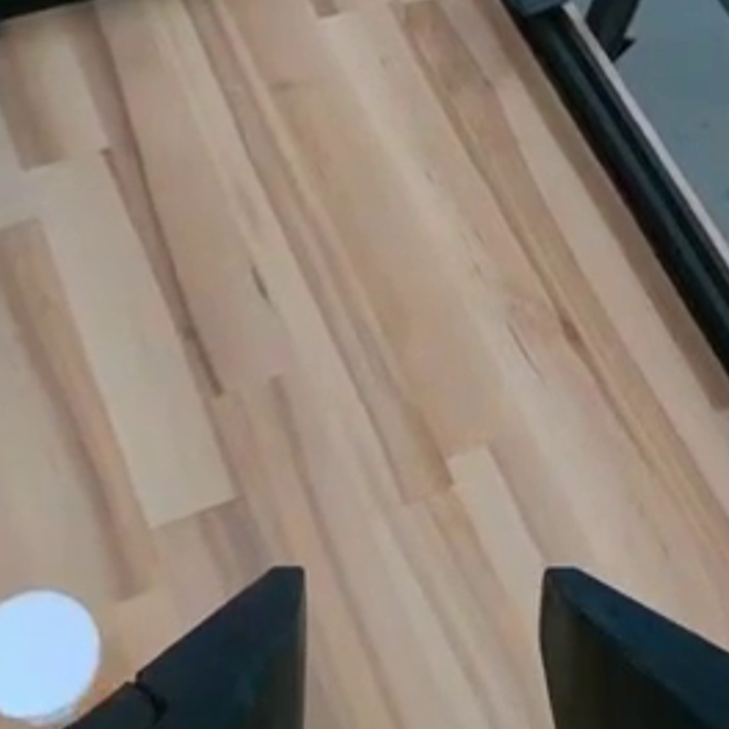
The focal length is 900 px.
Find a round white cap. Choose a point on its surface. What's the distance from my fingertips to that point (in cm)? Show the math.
Where the fingertips would meet: at (438, 600), depth ≈ 10.9 cm
Round white cap: at (34, 639), depth ≈ 30.9 cm
Forward = object depth - fingertip depth = 30.9 - 10.9 = 20.0 cm
Right of the fingertips ≈ -12.0 cm
Down from the fingertips ≈ 4.8 cm
Total distance = sqrt(forward^2 + right^2 + down^2) = sqrt(20.0^2 + (-12.0)^2 + 4.8^2) = 23.8 cm
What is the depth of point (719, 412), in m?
0.446
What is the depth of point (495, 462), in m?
0.426
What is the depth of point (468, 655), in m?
0.392
